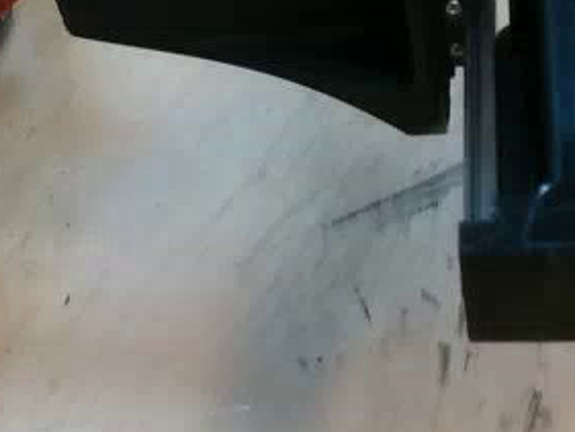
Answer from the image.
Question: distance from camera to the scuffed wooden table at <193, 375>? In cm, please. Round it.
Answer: 34 centimetres

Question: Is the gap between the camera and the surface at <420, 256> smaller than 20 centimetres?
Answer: no

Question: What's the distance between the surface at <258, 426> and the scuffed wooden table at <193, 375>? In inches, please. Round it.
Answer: 1 inch

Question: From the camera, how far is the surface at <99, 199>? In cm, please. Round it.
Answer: 38 centimetres

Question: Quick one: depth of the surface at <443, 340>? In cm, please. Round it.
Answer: 35 centimetres

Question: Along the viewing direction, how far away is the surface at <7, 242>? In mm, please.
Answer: 363 millimetres

